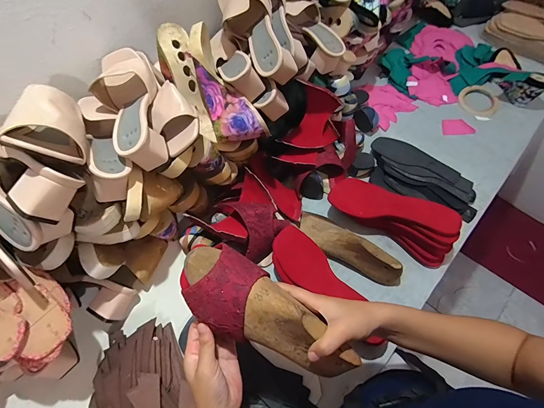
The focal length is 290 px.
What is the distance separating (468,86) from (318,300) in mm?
820

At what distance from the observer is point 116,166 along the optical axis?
0.43m

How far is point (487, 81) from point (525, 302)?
39.97 inches

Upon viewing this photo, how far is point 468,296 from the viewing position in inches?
52.22

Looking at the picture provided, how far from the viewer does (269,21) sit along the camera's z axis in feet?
1.73

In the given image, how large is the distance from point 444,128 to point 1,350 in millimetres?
989

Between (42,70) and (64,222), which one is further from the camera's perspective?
(42,70)

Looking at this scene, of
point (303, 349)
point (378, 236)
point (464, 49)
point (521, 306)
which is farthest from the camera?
point (521, 306)

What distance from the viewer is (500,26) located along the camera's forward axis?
3.048ft

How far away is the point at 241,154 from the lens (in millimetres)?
610

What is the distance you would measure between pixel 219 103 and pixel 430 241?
0.47m

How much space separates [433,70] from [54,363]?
3.666ft

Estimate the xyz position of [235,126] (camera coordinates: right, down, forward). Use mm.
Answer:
(-66, -139, 529)

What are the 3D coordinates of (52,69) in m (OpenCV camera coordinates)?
(-0.358, -0.220, 0.479)

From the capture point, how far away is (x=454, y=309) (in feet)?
4.26

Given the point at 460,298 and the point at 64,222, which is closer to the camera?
the point at 64,222

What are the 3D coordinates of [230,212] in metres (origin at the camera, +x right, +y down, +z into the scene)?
(-0.085, 0.019, 0.611)

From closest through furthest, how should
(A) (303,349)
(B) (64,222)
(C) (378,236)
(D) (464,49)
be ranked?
1. (A) (303,349)
2. (B) (64,222)
3. (C) (378,236)
4. (D) (464,49)

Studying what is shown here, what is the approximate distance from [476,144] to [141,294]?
0.87 meters

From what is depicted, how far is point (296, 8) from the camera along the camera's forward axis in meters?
0.61

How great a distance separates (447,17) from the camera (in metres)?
0.98

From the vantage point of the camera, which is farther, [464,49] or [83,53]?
[464,49]

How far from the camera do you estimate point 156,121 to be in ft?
1.56
